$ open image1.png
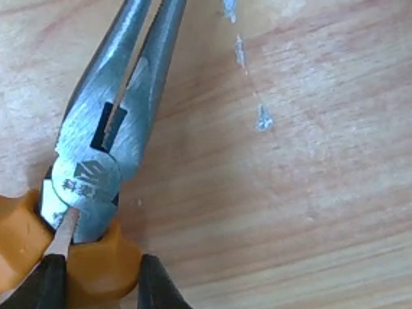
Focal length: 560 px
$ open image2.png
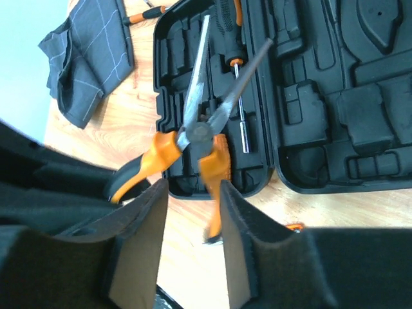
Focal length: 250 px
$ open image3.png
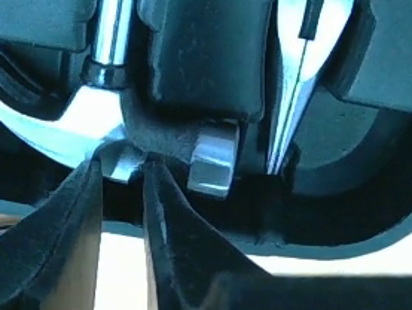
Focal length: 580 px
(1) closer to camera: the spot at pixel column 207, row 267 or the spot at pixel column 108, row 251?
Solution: The spot at pixel column 207, row 267
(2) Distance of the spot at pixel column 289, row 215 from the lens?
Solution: 0.166 meters
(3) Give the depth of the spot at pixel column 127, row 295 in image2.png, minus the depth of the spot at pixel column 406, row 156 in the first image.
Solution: -0.073 meters
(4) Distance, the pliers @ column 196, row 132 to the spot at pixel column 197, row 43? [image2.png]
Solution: 0.213 meters
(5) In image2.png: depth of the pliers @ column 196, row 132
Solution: 0.134 meters
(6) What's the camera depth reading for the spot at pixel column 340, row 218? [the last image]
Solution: 0.166 meters
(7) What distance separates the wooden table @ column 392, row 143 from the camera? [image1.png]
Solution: 0.148 meters
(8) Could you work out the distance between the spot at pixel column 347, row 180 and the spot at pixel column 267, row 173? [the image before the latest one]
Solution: 0.070 meters
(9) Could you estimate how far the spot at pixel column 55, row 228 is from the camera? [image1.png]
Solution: 0.130 meters
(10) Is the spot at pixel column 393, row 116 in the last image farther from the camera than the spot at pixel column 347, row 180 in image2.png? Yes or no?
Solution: No
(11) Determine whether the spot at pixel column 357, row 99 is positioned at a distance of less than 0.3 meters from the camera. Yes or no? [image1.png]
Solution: Yes
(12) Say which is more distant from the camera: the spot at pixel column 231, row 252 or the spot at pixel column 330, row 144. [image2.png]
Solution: The spot at pixel column 330, row 144
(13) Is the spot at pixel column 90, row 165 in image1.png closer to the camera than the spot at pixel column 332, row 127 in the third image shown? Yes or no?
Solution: Yes
